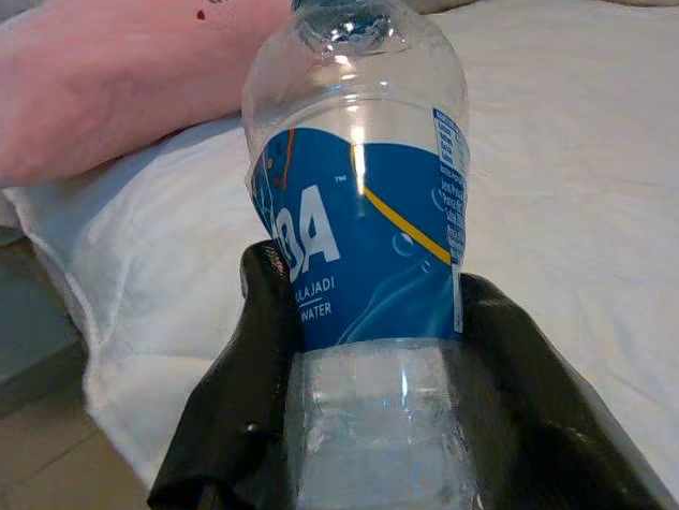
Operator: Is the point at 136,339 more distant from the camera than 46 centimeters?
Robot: no
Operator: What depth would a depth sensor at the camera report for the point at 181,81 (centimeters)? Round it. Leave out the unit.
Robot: 42
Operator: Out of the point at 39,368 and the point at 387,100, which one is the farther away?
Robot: point at 39,368
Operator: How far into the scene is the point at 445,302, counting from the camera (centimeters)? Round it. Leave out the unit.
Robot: 8
